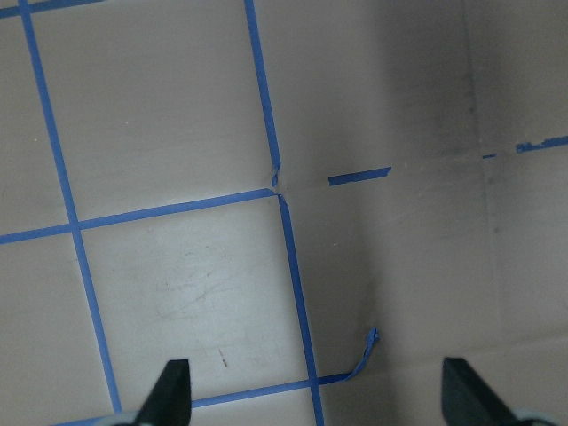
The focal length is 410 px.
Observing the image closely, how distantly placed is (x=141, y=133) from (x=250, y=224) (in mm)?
161

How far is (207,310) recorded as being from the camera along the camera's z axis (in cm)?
49.1

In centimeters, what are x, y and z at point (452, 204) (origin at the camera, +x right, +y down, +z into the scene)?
(19.5, -0.9, 48.8)

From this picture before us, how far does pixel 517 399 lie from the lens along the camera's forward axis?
1.714 ft

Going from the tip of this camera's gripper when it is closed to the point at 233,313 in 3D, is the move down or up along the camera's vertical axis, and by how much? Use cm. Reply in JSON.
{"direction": "down", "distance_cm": 6.3}

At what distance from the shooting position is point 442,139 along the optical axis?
478mm

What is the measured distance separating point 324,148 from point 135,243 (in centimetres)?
24.6

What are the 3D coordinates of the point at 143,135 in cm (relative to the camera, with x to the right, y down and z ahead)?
(-16.3, -8.7, 46.3)

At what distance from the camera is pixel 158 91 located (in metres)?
0.46

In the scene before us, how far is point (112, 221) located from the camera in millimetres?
474

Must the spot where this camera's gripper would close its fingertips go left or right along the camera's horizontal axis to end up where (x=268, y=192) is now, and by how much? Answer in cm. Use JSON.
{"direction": "left", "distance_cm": 3.4}

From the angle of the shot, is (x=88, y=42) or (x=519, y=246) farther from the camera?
(x=519, y=246)

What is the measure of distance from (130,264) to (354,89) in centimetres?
33.0

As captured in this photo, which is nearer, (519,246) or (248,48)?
(248,48)

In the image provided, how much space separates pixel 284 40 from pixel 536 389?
0.53 m

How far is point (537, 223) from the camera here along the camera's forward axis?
49.5 centimetres

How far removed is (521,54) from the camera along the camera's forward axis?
0.47m

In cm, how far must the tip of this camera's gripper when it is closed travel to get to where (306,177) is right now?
33.1

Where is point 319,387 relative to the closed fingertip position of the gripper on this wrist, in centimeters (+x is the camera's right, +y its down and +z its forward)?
(2.7, 15.9, 34.9)

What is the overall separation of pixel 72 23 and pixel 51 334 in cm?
35.7

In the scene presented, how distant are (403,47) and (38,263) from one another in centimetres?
48.7

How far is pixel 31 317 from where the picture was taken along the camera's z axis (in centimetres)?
48.3

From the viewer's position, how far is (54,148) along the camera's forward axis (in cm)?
46.1

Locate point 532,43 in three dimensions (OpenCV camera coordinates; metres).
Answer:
(0.281, -0.194, 0.468)

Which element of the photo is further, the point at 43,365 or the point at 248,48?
the point at 43,365
